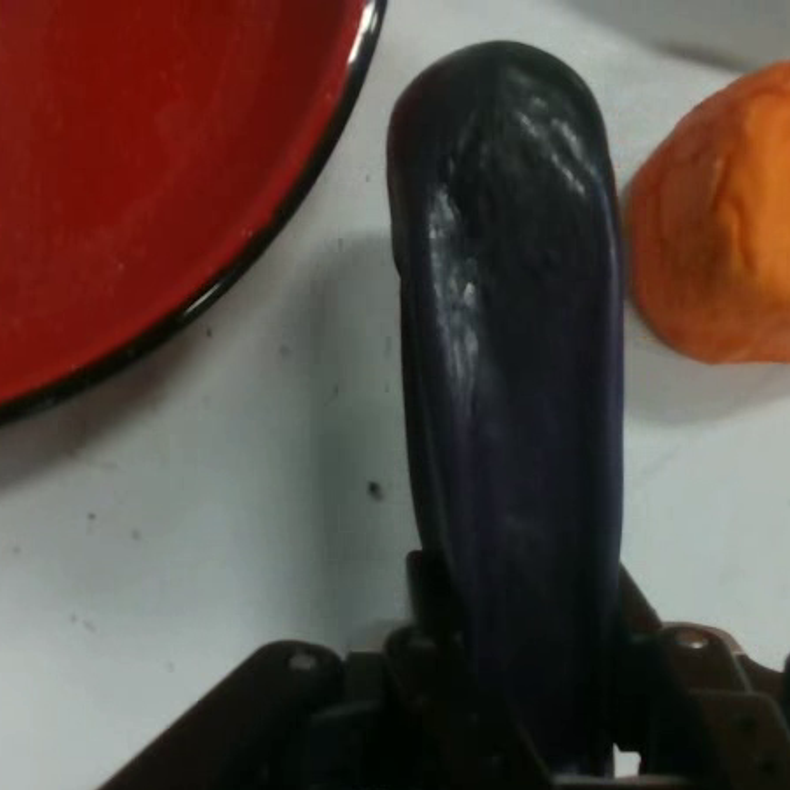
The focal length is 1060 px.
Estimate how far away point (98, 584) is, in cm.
24.5
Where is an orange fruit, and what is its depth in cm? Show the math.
Location: (775, 205)
Edge pixels: (761, 69), (761, 361)
Size in the image = 361 - 69 = 292 px
Physical size ≈ 5.9 cm
Distance from the camera = focal length * physical size / size in the image = 1060 * 5.9 / 292 = 21.4 cm
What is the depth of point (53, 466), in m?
0.25
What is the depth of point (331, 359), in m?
0.25
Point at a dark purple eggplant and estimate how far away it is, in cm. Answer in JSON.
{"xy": [512, 403], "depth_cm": 15.0}
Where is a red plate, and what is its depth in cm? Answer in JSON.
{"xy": [6, 211], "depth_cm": 24.6}
